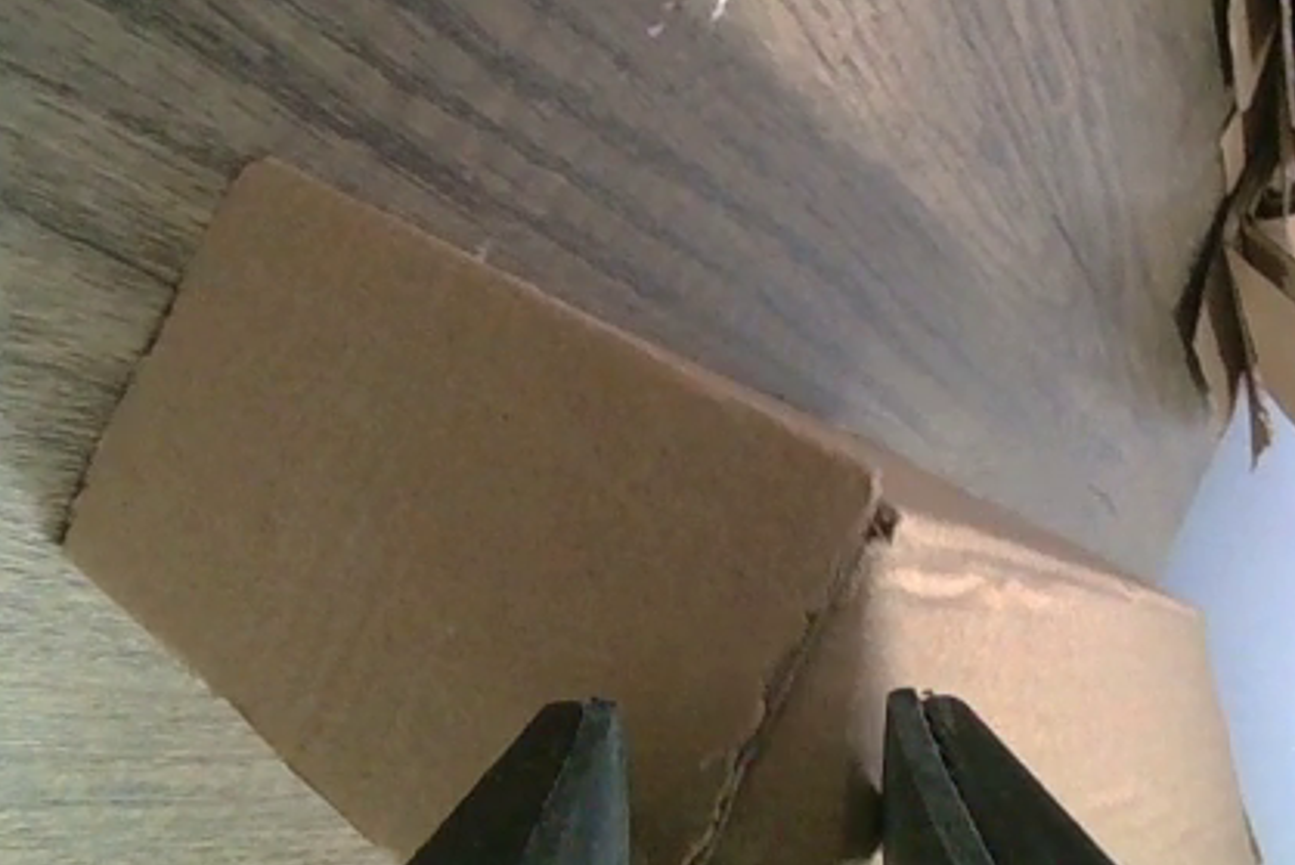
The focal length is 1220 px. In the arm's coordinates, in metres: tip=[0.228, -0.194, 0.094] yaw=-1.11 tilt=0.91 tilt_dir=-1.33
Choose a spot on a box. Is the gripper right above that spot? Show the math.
Box: pixel (407, 500)
Where the gripper would land: (703, 732)
Offset right in the picture ≈ 0.000 m
Offset up in the picture ≈ 0.003 m
Picture right, in the arm's axes = (cos(yaw), sin(yaw)) = (cos(-1.11), sin(-1.11)) = (0.445, -0.896)
Picture up, in the arm's axes = (-sin(yaw), cos(yaw)) = (0.896, 0.445)
Move = offset right * picture right + offset up * picture up = 0.000 * (0.445, -0.896) + 0.003 * (0.896, 0.445) = (0.003, 0.001) m
New position = tip + move = (0.228, -0.194) + (0.003, 0.001) = (0.231, -0.193) m
Length of the move = sqrt(0.003^2 + 0.001^2) = 0.003 m
Lined up (within 0.02 m)? 0.003 < 0.02, so yes
